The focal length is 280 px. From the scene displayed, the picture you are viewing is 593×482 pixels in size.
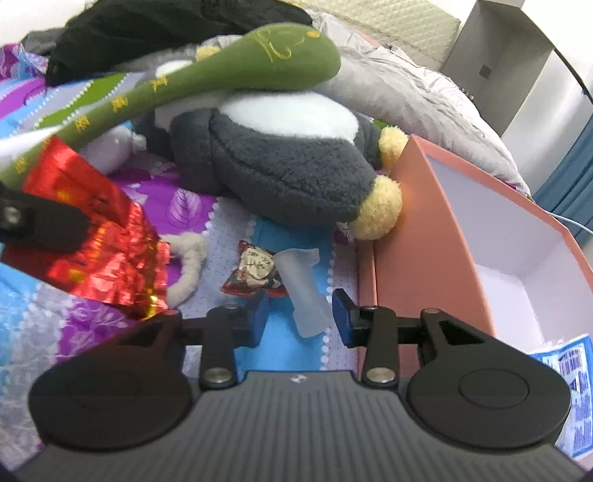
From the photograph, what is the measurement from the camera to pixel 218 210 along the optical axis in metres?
0.242

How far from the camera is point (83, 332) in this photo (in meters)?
0.138

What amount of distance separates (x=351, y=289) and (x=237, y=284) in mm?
101

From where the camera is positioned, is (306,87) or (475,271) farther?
(306,87)

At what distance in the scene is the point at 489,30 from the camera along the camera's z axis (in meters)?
1.112

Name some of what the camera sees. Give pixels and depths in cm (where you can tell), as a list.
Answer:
- orange box (426, 222): 16.5 cm
- blue printed packet (568, 375)
- small candy wrapper (254, 270): 19.7 cm
- red foil packet (97, 236): 10.2 cm

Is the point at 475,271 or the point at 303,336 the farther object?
the point at 303,336

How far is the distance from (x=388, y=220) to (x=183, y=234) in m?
0.157

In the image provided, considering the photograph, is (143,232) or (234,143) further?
(234,143)

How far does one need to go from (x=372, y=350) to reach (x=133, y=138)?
0.269 metres

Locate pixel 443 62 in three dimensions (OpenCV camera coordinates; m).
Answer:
(0.973, -1.170, 1.368)

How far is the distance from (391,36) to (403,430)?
6.157 ft

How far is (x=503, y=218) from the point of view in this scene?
0.262 metres

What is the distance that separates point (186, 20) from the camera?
0.330 metres

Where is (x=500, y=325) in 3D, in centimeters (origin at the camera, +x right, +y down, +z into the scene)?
(24.6, 10.5, 25.8)

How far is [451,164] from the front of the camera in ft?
0.755

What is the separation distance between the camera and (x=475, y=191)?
0.803 ft

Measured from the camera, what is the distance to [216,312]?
0.335 ft
